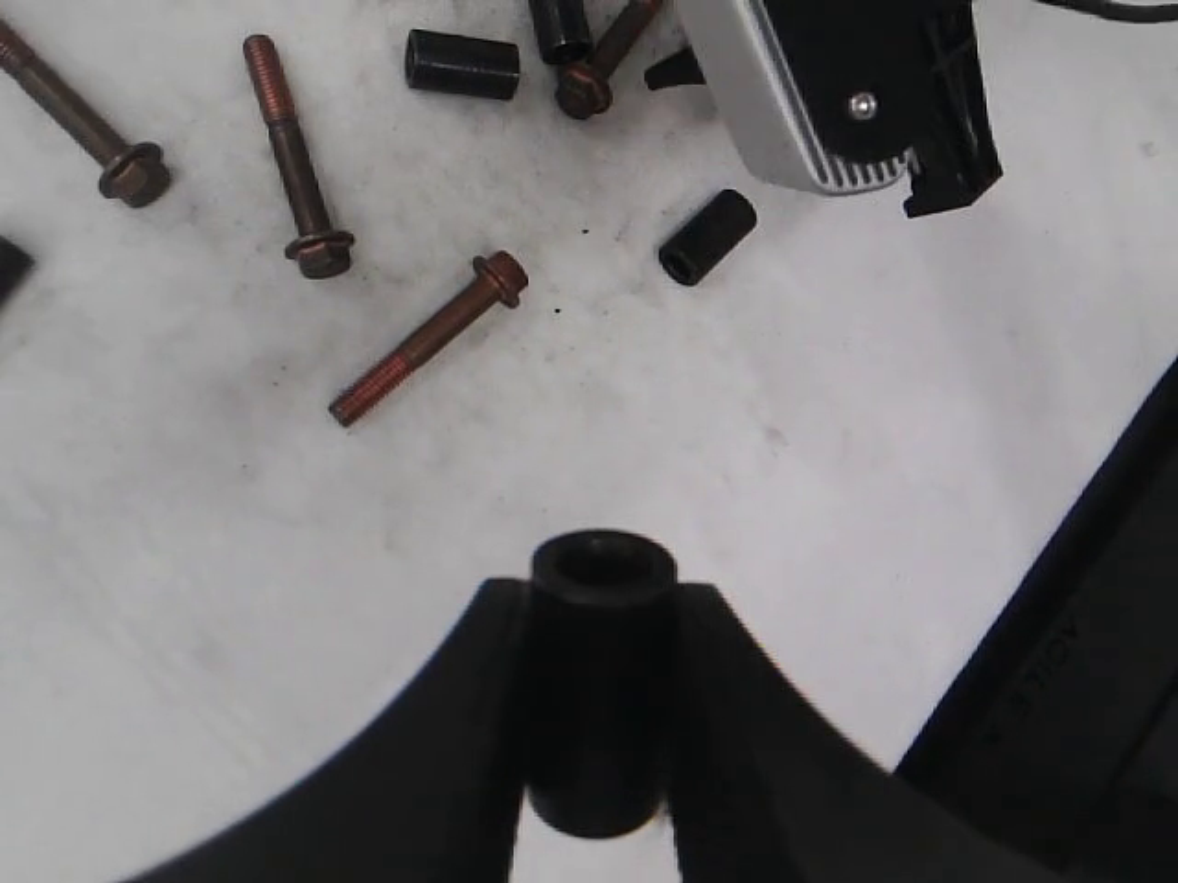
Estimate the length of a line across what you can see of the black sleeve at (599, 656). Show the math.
Actual size ≈ 3.7 cm
Edges: (588, 838), (608, 529)
Apparent size = √((608 − 588)² + (838 − 529)²) = 310 px
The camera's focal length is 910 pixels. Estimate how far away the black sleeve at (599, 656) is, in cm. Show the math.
Distance = focal length × actual size ÷ apparent size = 910 × 3.7 ÷ 310 = 10.9 cm
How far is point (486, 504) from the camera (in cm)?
29.1
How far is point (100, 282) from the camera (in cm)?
25.9
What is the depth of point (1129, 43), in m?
0.406
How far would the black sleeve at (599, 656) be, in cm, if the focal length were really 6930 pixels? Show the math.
Distance = focal length × actual size ÷ apparent size = 6930 × 3.7 ÷ 310 = 82.7 cm
